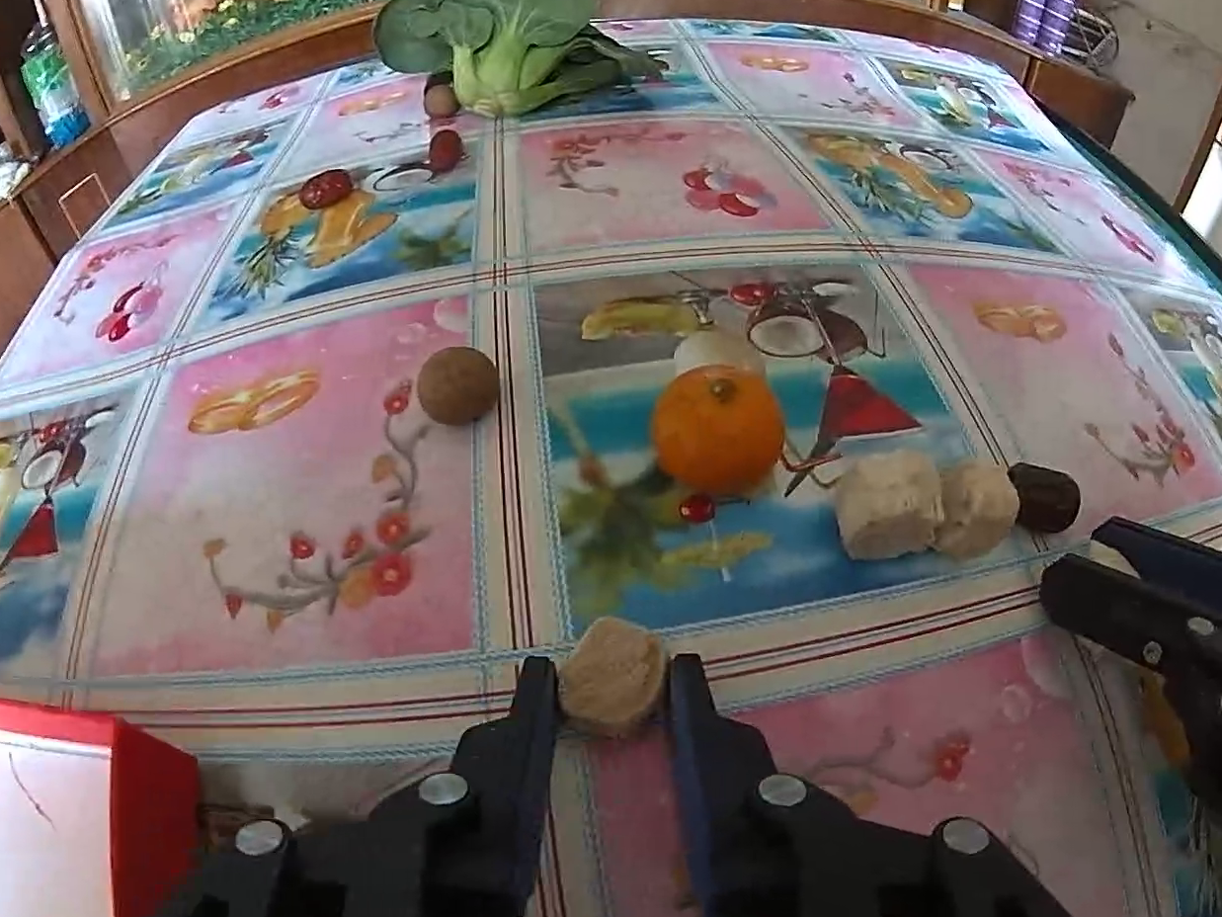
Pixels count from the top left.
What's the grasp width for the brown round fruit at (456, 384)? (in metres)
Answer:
0.02m
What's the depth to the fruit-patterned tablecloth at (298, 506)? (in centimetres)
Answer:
16cm
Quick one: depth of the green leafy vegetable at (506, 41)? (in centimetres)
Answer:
25cm
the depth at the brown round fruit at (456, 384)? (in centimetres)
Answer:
16cm
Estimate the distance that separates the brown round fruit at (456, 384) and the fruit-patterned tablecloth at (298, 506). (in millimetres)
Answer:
56mm
